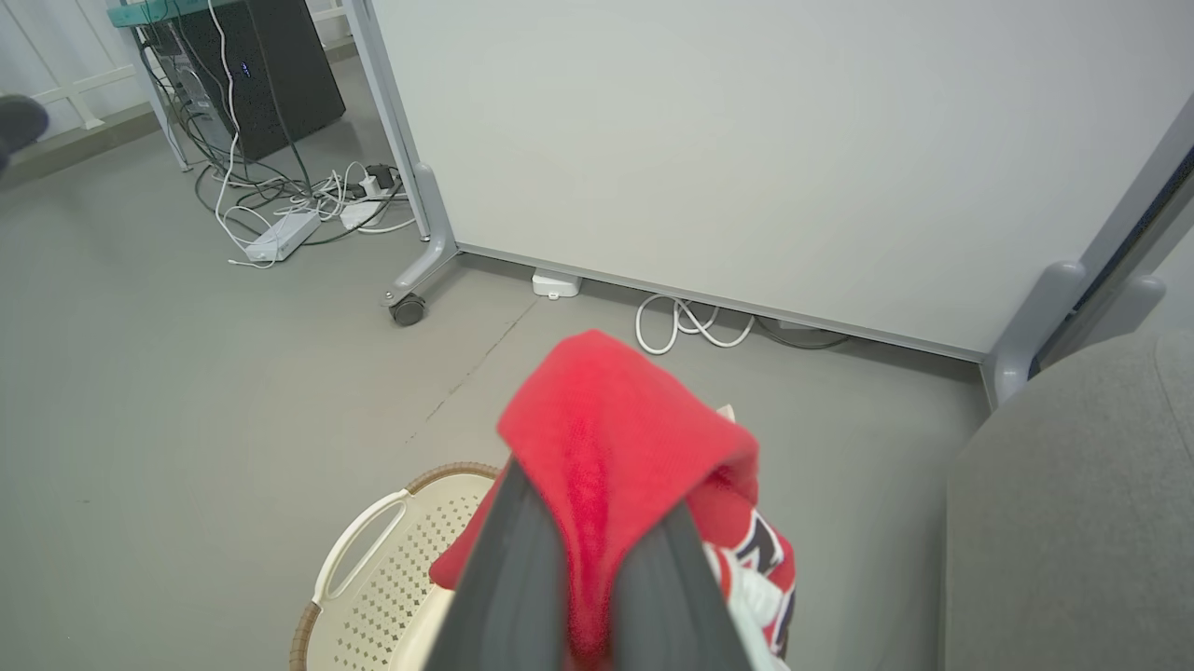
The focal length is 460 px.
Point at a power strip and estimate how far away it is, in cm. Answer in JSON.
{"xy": [274, 238], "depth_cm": 111.1}
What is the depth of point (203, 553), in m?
0.563
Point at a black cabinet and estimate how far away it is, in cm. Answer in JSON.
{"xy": [270, 64], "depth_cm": 156.8}
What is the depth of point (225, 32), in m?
1.363
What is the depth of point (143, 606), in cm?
51.5
